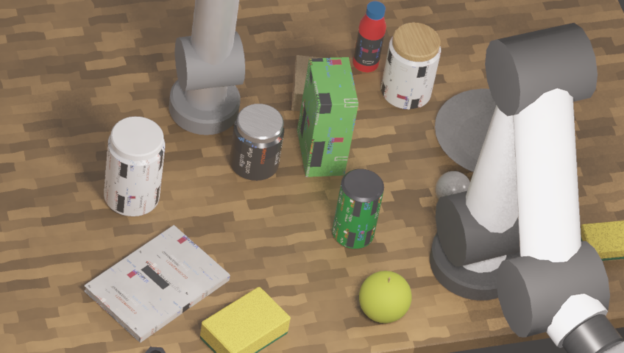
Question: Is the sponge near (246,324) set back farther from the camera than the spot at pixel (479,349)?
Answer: no

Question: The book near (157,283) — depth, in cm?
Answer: 372 cm

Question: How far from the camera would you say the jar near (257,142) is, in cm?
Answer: 382 cm

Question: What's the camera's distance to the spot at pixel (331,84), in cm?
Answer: 381 cm

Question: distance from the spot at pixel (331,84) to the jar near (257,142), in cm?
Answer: 15 cm

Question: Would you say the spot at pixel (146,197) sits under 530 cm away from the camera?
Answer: yes

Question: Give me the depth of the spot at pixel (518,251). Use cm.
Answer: 375 cm

